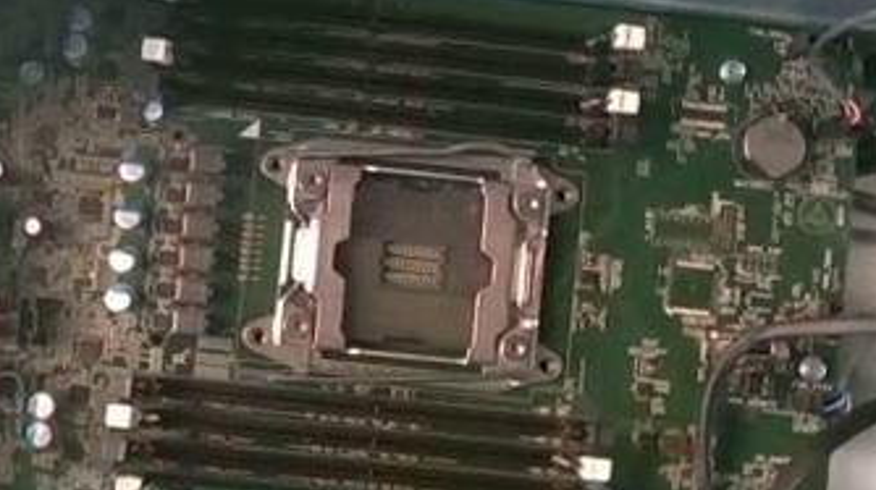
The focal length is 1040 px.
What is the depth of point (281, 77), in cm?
33.7
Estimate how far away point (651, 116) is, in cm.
34.0
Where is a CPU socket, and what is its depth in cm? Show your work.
Pixel: (410, 250)
Edges: (404, 368), (414, 150)
Size in pixels = √((414 - 404)² + (368 - 150)²) = 218 px
Physical size ≈ 7.0 cm
Depth = focal length · physical size / size in pixels = 1040 · 7.0 / 218 = 33.4 cm
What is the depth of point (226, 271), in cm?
33.6
